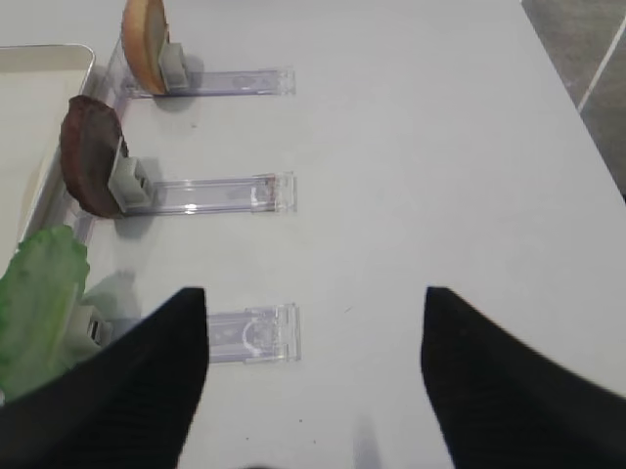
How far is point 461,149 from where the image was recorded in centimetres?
43.3

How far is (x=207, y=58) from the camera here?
0.518 metres

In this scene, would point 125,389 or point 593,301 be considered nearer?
point 125,389

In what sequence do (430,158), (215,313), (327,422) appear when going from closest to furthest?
1. (327,422)
2. (215,313)
3. (430,158)

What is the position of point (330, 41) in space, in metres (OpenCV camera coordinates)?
(0.016, -0.198, 0.531)

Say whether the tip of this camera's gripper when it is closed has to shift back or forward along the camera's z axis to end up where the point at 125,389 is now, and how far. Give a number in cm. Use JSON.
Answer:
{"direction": "back", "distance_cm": 4.8}

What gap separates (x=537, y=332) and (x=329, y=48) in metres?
0.356

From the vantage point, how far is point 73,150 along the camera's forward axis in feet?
1.047

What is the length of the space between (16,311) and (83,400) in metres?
0.217

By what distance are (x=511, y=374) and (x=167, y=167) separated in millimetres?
389

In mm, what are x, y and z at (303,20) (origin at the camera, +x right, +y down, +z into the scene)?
(-14, -232, 557)

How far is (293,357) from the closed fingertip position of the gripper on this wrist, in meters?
0.212

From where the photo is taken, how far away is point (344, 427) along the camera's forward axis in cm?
29.8

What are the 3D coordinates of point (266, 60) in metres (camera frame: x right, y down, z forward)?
(-0.053, -0.171, 0.513)

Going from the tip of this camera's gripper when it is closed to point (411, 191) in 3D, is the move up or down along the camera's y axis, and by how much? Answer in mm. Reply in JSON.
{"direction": "up", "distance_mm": 49}

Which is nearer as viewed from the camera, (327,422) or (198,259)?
(327,422)

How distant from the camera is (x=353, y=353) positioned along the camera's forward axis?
0.324 m

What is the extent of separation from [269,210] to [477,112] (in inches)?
8.88

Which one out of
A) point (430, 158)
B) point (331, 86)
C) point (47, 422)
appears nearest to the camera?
point (47, 422)

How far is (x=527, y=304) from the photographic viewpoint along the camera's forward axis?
1.127 ft

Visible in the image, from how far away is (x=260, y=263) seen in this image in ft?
1.199

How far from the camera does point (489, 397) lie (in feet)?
0.267

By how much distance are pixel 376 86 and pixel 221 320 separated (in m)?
0.284

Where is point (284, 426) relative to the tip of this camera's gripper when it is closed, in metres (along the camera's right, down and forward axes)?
(-0.019, 0.104, 0.176)

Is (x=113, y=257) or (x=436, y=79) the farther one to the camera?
(x=436, y=79)

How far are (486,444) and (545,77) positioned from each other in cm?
49.2

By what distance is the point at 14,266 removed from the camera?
25.6 cm
